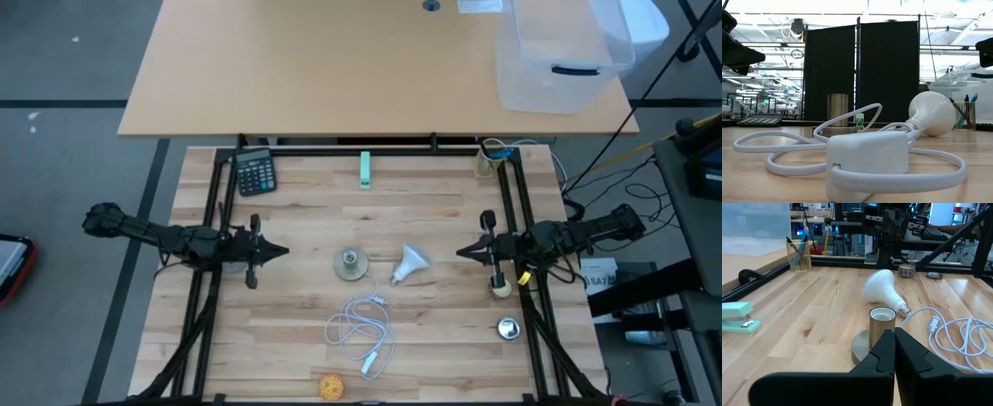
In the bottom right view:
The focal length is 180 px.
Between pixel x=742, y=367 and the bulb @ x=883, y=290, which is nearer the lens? Pixel x=742, y=367
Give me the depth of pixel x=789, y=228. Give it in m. About 0.970 m
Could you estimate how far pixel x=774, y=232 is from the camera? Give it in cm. About 90.8 cm
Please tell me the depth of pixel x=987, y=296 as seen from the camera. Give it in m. About 0.516 m
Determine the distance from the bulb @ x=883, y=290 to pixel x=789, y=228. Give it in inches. About 29.9 in
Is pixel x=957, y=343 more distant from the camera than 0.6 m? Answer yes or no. No
